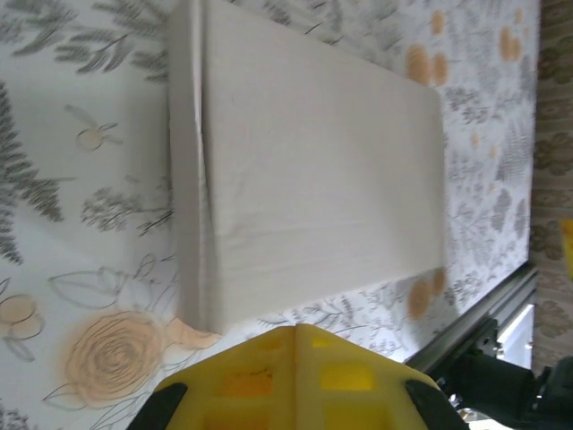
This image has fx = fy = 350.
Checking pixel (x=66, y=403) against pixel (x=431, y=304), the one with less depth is pixel (x=66, y=403).
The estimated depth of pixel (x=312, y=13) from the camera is 0.206 m.
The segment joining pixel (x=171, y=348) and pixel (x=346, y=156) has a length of 0.129 m.
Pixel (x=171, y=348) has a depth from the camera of 0.164 m.
